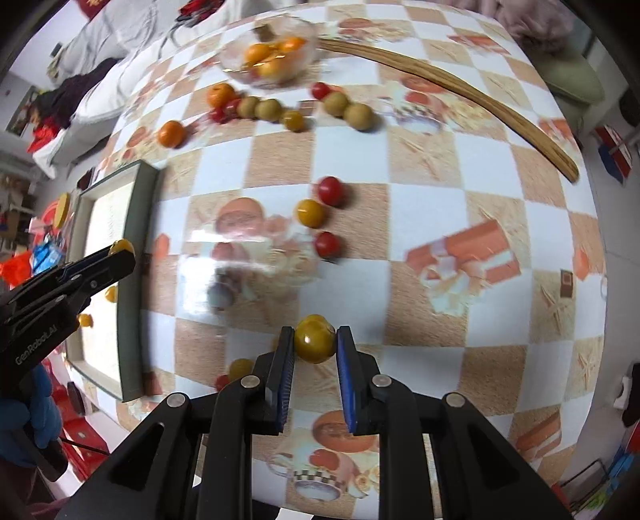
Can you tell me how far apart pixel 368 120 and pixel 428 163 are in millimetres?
63

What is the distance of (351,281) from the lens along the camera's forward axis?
0.184 m

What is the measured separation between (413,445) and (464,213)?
0.590 feet

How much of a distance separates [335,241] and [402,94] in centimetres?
17.7

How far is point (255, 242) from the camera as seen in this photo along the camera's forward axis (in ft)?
0.678

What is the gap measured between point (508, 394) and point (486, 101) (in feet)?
0.925

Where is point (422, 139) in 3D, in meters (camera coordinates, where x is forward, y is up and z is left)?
(0.183, 0.120, -0.098)

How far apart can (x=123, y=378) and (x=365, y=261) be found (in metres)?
0.280

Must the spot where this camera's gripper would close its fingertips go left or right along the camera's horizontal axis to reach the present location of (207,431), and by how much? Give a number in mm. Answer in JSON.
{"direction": "left", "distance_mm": 37}

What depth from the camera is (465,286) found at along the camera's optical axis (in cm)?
16.3

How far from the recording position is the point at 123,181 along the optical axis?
0.259 m

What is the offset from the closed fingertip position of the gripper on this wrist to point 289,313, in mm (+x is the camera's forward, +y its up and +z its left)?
(63, 4, 21)

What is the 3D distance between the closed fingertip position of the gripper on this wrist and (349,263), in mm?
76

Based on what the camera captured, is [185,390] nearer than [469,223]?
No

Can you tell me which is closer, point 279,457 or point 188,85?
point 279,457

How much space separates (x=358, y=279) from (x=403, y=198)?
7.5 cm

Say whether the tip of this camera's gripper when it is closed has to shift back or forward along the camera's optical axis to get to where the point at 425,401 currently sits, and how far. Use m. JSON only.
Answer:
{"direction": "back", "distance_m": 0.058}

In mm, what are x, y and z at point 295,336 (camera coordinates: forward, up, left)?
(116, -31, 9)

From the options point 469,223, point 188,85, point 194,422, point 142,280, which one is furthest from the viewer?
point 188,85

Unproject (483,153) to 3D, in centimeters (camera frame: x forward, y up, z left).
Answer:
(16.7, 11.1, -15.7)

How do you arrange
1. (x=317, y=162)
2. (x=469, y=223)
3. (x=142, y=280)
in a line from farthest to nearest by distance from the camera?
(x=142, y=280)
(x=317, y=162)
(x=469, y=223)

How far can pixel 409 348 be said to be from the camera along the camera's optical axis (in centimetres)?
16.8

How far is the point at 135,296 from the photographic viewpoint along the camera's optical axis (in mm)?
228

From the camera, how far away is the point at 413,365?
0.545 ft

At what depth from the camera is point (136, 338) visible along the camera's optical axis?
0.225 meters

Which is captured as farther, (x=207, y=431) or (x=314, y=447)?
(x=314, y=447)

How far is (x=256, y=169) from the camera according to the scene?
0.707 feet
